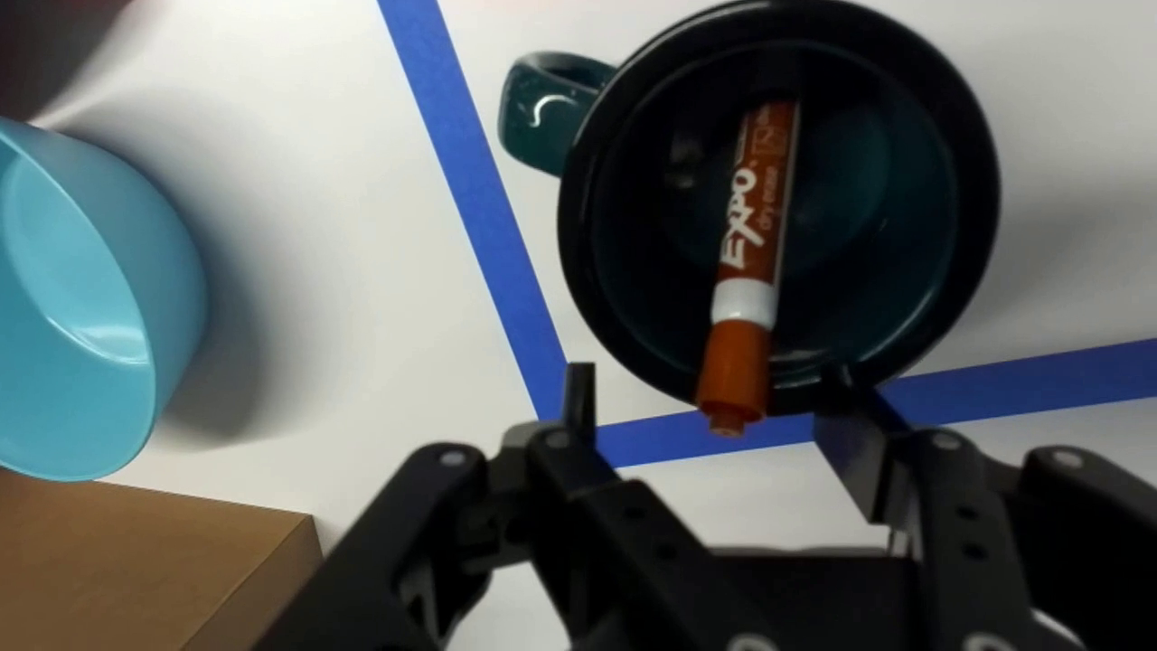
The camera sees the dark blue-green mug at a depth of 5.7in.
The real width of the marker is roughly 0.6in.
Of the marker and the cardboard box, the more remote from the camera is the cardboard box.
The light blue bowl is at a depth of 10.9in.
